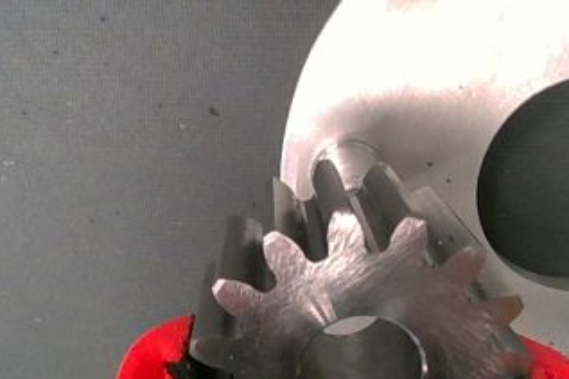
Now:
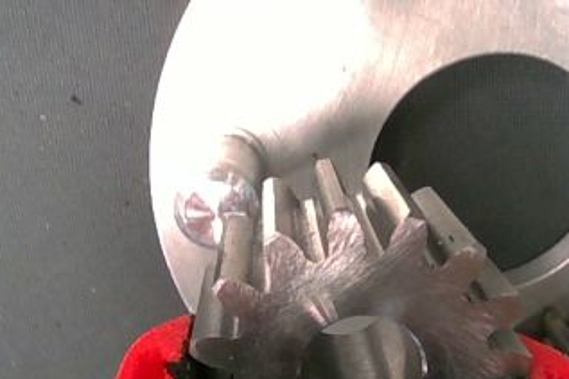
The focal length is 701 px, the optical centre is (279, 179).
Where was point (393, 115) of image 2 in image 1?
[504, 129]
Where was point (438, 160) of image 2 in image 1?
[539, 170]
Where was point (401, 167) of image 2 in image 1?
[504, 176]
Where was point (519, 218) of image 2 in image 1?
out of view
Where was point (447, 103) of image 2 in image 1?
[550, 118]
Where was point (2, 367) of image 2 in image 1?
hidden
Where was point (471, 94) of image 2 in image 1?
out of view
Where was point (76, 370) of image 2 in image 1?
hidden
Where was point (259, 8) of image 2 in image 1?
[387, 32]
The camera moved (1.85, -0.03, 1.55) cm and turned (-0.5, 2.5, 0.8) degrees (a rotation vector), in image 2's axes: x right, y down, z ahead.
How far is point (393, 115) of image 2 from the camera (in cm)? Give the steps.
In image 1: (504, 129)
Lens distortion: small
Without the rotation = (504, 129) rotated by (0.5, -2.5, -0.8) degrees = (470, 121)
Disparity in x = 470 - 393 = 77 px
Pixels from centre = 470 - 279 = 191 px
Depth = (focal length · move right - pixels from centre · move ahead) / disparity = (701 · 1.85 - 191 · 1.55) / 77 = (1296.85 - 296.05) / 77 = 1000.8 / 77 = 13.0 cm
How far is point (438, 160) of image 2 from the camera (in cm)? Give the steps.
In image 1: (539, 170)
Lens distortion: small
Without the rotation = (539, 170) rotated by (0.5, -2.5, -0.8) degrees = (505, 161)
Disparity in x = 505 - 438 = 67 px
Pixels from centre = 505 - 279 = 226 px
Depth = (focal length · move right - pixels from centre · move ahead) / disparity = (701 · 1.85 - 226 · 1.55) / 67 = (1296.85 - 350.3) / 67 = 946.55 / 67 = 14.1 cm
